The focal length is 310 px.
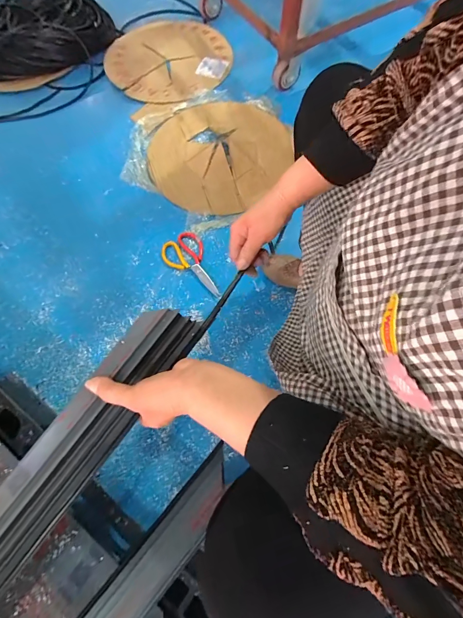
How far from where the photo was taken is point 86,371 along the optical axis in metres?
0.737

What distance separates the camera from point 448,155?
19.0cm

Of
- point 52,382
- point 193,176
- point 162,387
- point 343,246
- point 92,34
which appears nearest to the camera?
point 343,246

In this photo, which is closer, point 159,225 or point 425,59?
point 425,59

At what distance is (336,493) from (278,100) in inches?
47.07

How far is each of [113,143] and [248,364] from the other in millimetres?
852

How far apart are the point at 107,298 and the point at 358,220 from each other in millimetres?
706

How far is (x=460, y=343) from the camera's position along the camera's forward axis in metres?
0.147

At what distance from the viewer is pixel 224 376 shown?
309mm

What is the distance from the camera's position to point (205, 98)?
1.085 m

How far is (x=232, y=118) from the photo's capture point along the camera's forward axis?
101.7 centimetres

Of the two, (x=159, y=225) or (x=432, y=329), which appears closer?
(x=432, y=329)

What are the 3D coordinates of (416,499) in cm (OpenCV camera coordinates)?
(12.3, 12.7, 20.6)

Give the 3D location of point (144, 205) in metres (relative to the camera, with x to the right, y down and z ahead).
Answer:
(-0.261, -0.310, 0.926)

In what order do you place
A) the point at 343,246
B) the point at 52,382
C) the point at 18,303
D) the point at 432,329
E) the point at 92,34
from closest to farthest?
the point at 432,329 < the point at 343,246 < the point at 52,382 < the point at 18,303 < the point at 92,34

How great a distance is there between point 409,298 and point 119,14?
1.685 metres

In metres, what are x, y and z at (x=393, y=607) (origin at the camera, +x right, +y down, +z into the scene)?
(0.104, 0.191, 0.198)

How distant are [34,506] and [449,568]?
0.388 metres

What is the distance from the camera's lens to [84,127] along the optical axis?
3.414 ft

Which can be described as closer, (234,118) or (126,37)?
(234,118)

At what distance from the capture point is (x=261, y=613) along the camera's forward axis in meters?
0.253

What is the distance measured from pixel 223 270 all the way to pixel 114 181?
463 millimetres

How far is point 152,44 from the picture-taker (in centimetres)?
118.4
